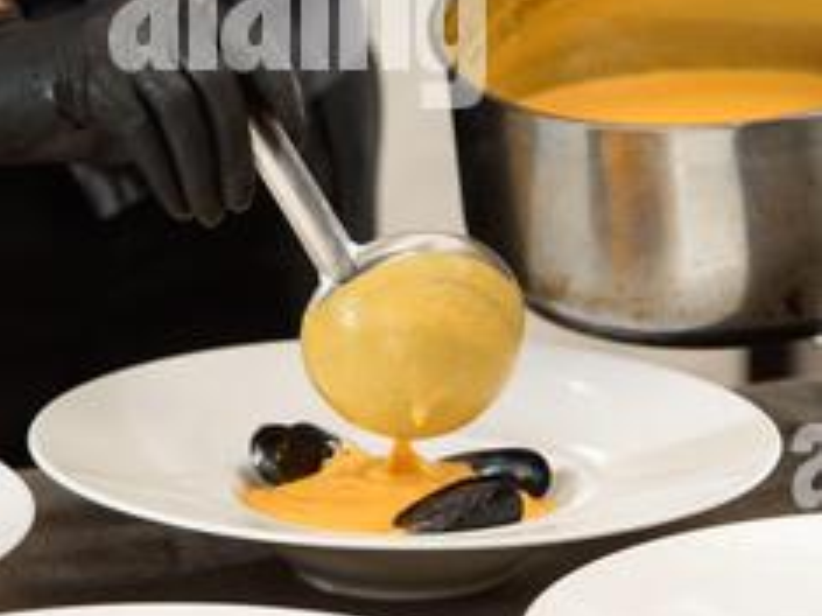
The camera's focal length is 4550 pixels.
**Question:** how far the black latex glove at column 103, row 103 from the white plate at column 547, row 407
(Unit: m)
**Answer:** 0.22 metres.

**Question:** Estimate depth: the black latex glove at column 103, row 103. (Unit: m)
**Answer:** 1.82 metres.

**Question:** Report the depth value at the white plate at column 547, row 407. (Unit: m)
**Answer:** 1.82 metres.

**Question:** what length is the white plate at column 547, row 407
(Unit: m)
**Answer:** 0.29 metres.

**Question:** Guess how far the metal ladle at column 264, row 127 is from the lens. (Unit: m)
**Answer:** 1.82 metres.

